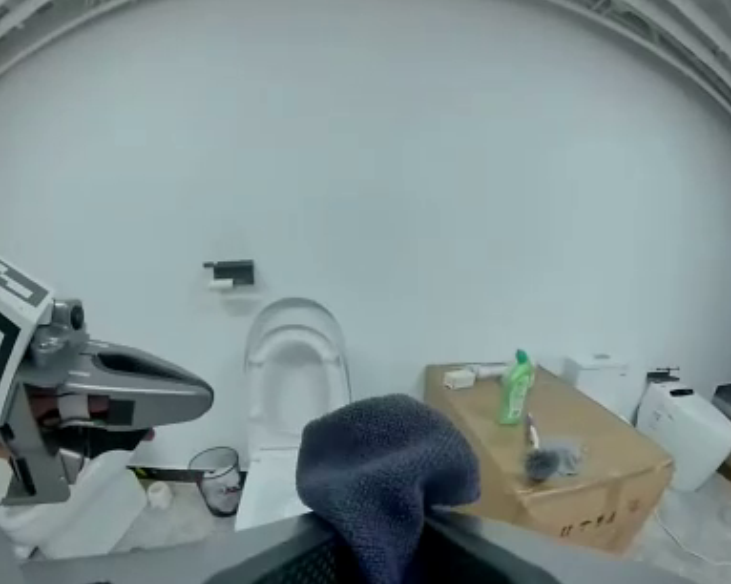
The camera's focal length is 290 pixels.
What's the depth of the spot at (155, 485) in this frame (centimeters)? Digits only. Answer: 107.1
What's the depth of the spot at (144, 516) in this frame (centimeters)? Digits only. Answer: 91.5
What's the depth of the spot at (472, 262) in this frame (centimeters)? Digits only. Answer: 114.1
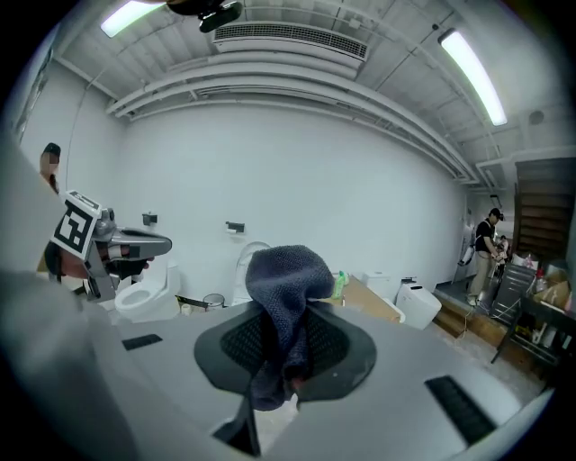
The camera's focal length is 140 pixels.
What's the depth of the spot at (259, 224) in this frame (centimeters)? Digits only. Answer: 132.1
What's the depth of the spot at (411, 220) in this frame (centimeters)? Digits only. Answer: 148.3
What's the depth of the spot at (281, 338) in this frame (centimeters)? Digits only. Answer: 7.4
